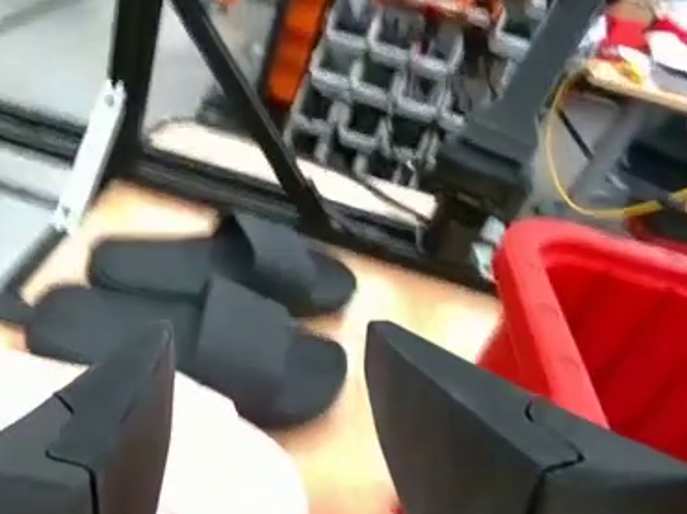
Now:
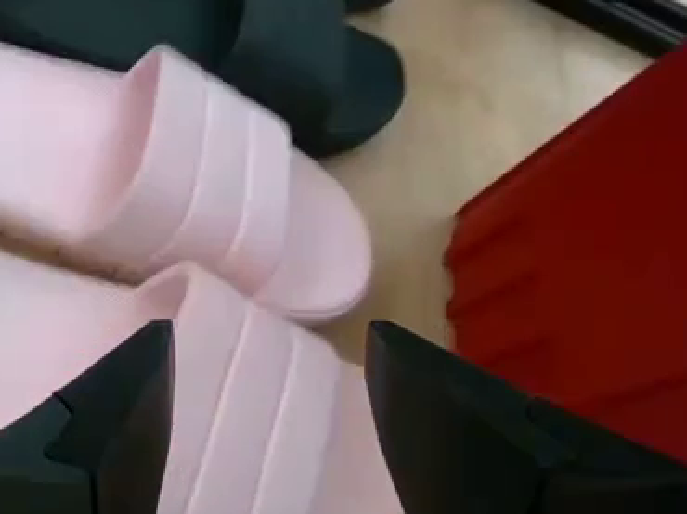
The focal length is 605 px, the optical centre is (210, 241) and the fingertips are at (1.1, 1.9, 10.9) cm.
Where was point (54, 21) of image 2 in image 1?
[79, 341]
